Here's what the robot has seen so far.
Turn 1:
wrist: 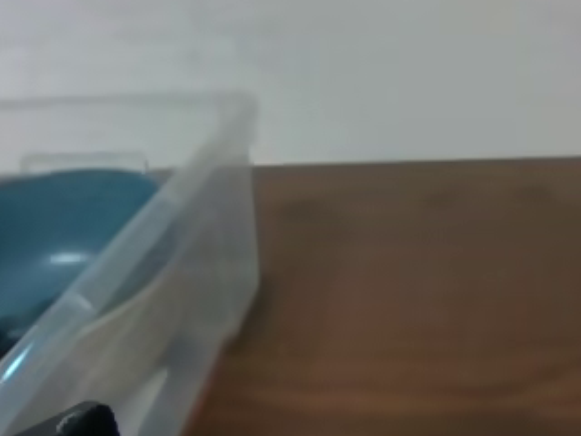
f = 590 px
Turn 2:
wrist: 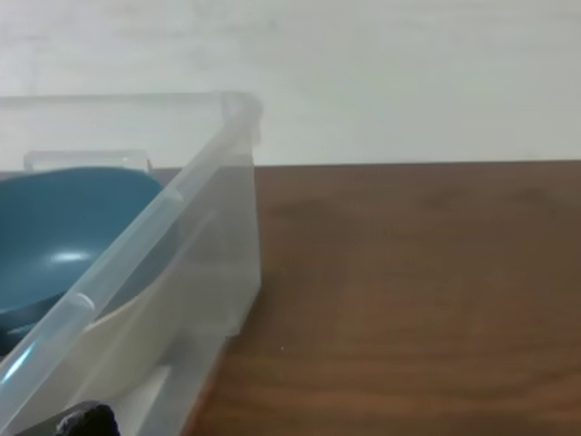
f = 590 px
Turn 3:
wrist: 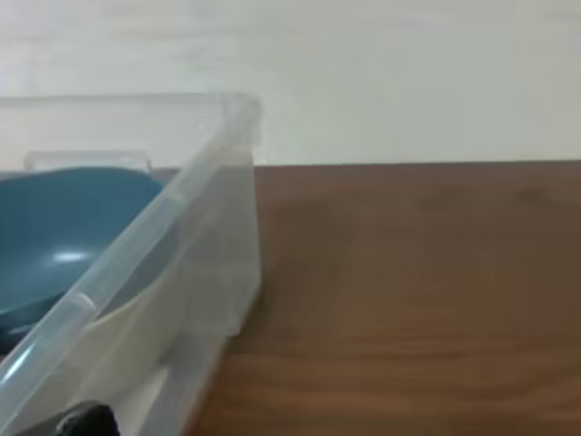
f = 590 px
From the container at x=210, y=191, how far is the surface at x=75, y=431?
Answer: 238mm
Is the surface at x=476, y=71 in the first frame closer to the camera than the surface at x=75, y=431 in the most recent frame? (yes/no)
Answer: No
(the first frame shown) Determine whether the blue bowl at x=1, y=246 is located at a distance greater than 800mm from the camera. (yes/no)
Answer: No
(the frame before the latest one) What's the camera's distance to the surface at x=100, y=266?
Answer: 228mm
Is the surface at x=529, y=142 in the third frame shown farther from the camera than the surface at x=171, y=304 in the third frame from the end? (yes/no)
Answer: Yes
